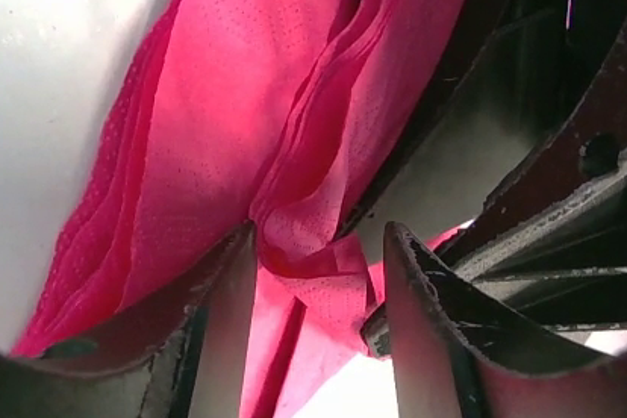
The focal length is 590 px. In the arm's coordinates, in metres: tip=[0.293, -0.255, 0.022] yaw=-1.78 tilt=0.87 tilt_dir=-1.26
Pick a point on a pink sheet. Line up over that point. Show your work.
Pink sheet: at (273, 88)
Where the gripper would land: (292, 222)
Offset right in the image: about 0.001 m
Offset up in the image: about 0.035 m
Image right, in the arm's axes = (cos(yaw), sin(yaw)) = (cos(-1.78), sin(-1.78)) = (-0.208, -0.978)
Image up, in the arm's axes = (-sin(yaw), cos(yaw)) = (0.978, -0.208)
Move = offset right * image right + offset up * image up = 0.001 * (-0.208, -0.978) + 0.035 * (0.978, -0.208) = (0.034, -0.008) m
Target = tip + move = (0.293, -0.255) + (0.034, -0.008) = (0.327, -0.263) m
Distance to move = sqrt(0.034^2 + (-0.008)^2) = 0.035 m
Lined up before moving (within 0.02 m)? 0.035 >= 0.02, so no
